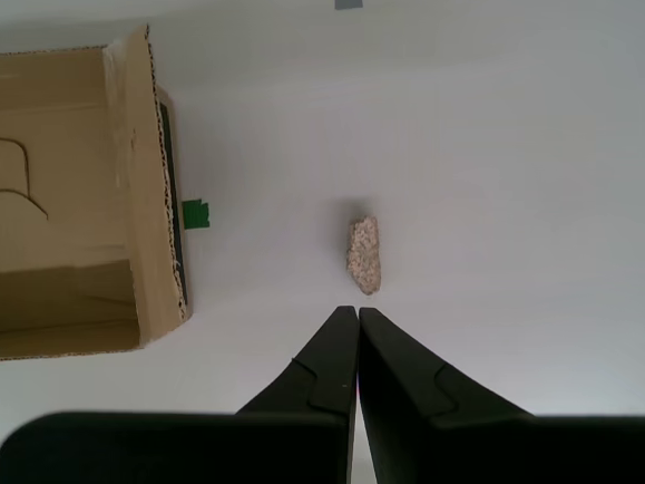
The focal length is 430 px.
(1) Guess how far the spot at (265, 303) is from the lens. Tell me briefly.
Solution: Roughly 39.0 centimeters.
(2) Guess how far the spot at (129, 77) is from the lens. Tell me briefly.
Solution: Roughly 24.3 centimeters.
(3) Guess how far the spot at (436, 384) is from the lens. Tell me briefly.
Solution: Roughly 6.5 centimeters.
(4) Guess how far the spot at (23, 325) is from the lens. Tell me briefly.
Solution: Roughly 38.0 centimeters.
(5) Guess how far the spot at (274, 155) is from the lens. Tell me briefly.
Solution: Roughly 39.0 centimeters.
